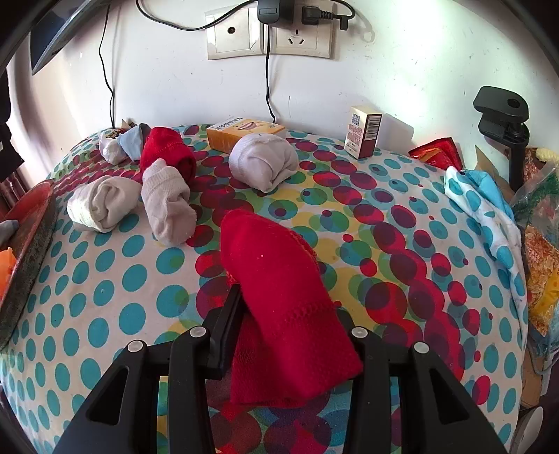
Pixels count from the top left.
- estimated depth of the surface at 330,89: 227 millimeters
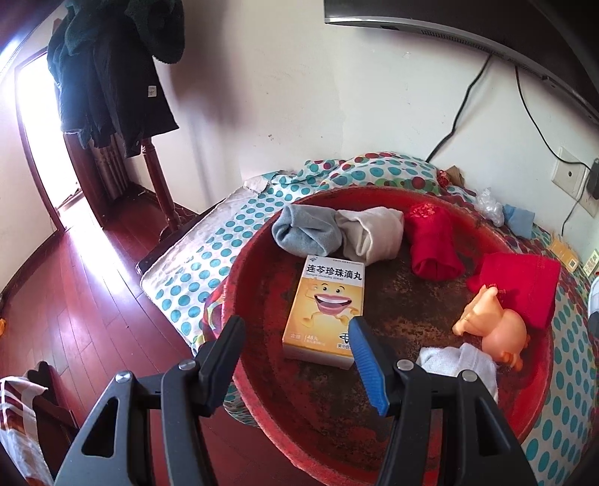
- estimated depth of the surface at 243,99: 576 millimeters
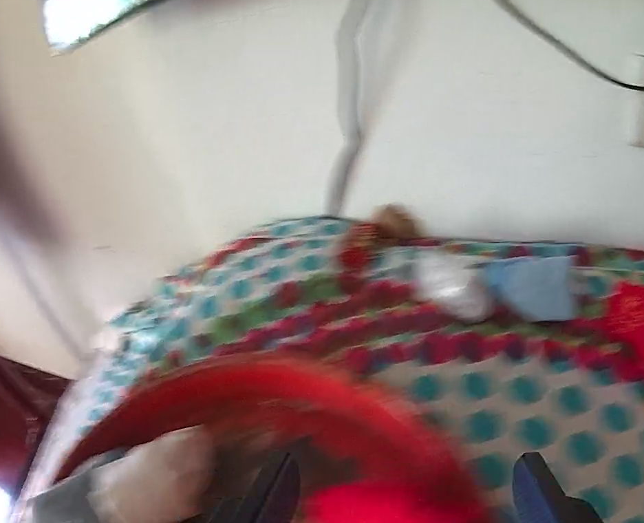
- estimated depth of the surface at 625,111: 276 millimeters
